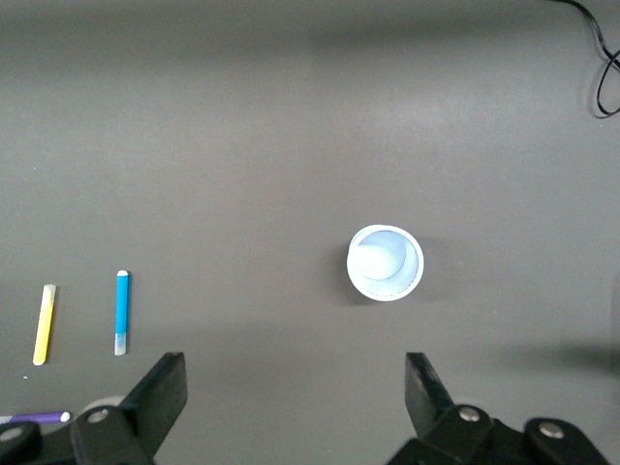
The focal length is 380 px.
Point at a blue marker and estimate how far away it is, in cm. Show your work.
Pixel: (121, 276)
Edge pixels: (120, 355), (123, 270)
Size in pixels = √((123 − 120)² + (355 − 270)²) = 85 px
True size ≈ 13.5 cm
Depth = focal length × true size / size in pixels = 380 × 13.5 / 85 = 60.4 cm
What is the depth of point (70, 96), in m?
0.566
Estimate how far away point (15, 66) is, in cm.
57.0
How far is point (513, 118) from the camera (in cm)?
51.0
